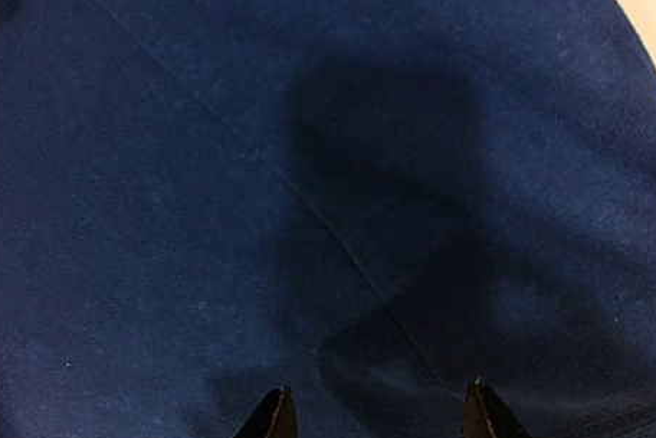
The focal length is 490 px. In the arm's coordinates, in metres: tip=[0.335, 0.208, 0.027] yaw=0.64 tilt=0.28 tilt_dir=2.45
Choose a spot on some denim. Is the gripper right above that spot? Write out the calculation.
Denim: pixel (287, 103)
Where the gripper would land: (382, 373)
Gap right in the picture ≈ -0.018 m
Gap up in the picture ≈ 0.062 m
Picture right, in the arm's axes = (cos(yaw), sin(yaw)) = (cos(0.64), sin(0.64)) = (0.802, 0.597)
Picture up, in the arm's axes = (-sin(yaw), cos(yaw)) = (-0.597, 0.802)
Move = gap right × picture right + gap up × picture up = -0.018 × (0.802, 0.597) + 0.062 × (-0.597, 0.802) = (-0.051, 0.039) m
New position = tip + move = (0.335, 0.208) + (-0.051, 0.039) = (0.284, 0.247) m
Length of the move = √((-0.051)² + 0.039²) = 0.064 m
Lined up (within 0.02 m)? 0.064 ≥ 0.02, so no
